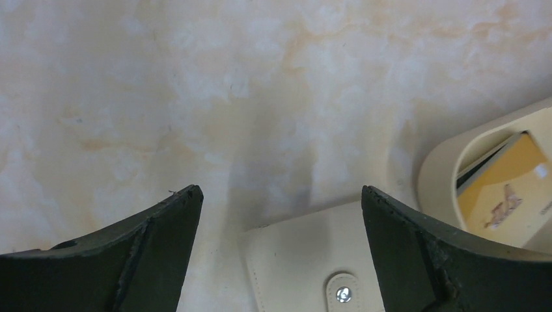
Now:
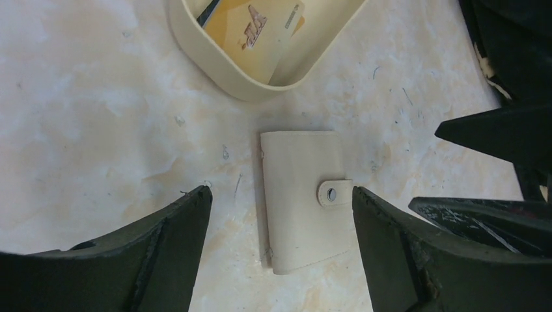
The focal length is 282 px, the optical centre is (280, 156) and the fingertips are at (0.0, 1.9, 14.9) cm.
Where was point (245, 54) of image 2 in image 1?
[487, 234]
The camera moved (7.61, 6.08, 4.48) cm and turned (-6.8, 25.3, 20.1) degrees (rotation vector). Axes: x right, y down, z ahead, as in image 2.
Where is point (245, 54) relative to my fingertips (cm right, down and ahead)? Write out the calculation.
Match in image 1: (487, 234)
Lens distortion: small
With the camera's turn undone = (487, 234) rotated by (6.8, -25.3, -20.1) degrees = (341, 147)
Shift in x = 341 - 245 = 96 px
Pixels from centre = 341 - 280 = 61 px
Depth = (focal length * move right - pixels from centre * move ahead) / shift = (282 * 7.61 - 61 * 4.48) / 96 = (2146.02 - 273.28) / 96 = 1872.74 / 96 = 19.5 cm
Right of the camera = (x - centre x) * depth / focal length = (245 - 280) * 19.5 / 282 = -2.4 cm
Down from the camera = (y - centre y) * depth / focal length = (54 - 156) * 19.5 / 282 = -7.1 cm
Offset = (right, down, depth) - fingertips = (-2.4, -7.1, 19.5) - (0.0, 1.9, 14.9) = (-2.4, -9.0, 4.6) cm
Would closing now pinch that exact spot? no
